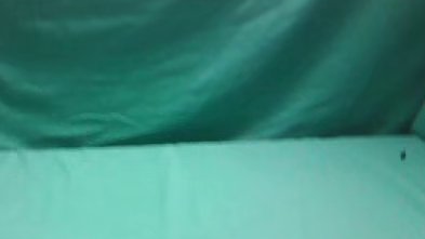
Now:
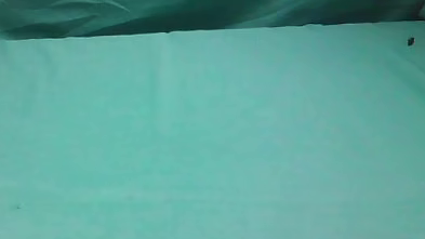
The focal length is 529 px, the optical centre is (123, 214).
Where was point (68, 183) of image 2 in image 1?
out of view
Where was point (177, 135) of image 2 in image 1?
out of view
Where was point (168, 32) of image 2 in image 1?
[175, 145]
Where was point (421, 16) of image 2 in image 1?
[411, 131]
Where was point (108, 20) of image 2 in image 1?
[120, 133]
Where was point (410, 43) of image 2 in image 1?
[402, 157]
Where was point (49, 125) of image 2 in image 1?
[64, 233]
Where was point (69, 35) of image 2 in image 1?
[84, 146]
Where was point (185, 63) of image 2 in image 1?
[192, 174]
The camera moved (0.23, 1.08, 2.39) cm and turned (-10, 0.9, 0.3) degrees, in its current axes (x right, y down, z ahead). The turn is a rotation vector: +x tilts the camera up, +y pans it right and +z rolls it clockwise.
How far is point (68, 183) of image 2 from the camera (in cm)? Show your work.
Same point in image 1: out of view, so can't triangulate
Estimated depth ~ 42.0 cm
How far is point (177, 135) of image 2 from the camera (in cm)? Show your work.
Same point in image 1: out of view, so can't triangulate
Estimated depth ~ 46.0 cm
